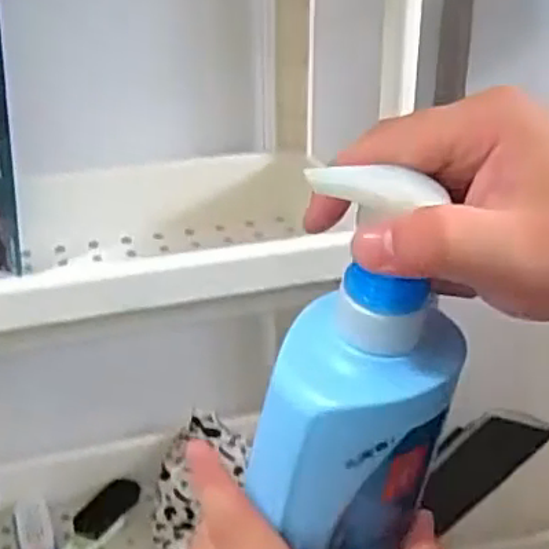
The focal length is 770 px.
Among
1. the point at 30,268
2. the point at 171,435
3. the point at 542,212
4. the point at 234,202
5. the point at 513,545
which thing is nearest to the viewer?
the point at 542,212

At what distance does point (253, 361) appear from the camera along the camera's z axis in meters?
0.853

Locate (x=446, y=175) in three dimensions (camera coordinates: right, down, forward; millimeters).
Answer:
(62, -36, 280)

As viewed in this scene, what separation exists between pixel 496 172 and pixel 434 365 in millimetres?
77

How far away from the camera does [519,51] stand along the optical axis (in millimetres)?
767

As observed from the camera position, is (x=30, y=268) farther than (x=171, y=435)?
No

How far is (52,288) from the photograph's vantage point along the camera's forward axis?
480 mm

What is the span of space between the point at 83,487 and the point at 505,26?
0.633 m

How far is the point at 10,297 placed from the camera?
47.2 cm

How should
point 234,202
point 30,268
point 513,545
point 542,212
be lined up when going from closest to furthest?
point 542,212 < point 30,268 < point 234,202 < point 513,545

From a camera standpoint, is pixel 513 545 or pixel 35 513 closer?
pixel 35 513

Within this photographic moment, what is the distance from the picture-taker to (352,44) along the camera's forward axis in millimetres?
775

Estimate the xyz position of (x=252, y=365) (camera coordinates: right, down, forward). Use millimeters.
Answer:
(-25, 101, 855)

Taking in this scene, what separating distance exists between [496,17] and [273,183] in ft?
0.898

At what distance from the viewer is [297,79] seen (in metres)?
0.763

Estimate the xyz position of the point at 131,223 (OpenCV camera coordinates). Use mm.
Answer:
(-130, -46, 693)

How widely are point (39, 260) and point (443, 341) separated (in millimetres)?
450

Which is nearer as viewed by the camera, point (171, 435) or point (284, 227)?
point (284, 227)

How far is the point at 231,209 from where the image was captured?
0.722m

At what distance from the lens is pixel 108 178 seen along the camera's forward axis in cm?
68.9

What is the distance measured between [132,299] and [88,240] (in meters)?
0.199

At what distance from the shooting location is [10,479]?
0.778 meters
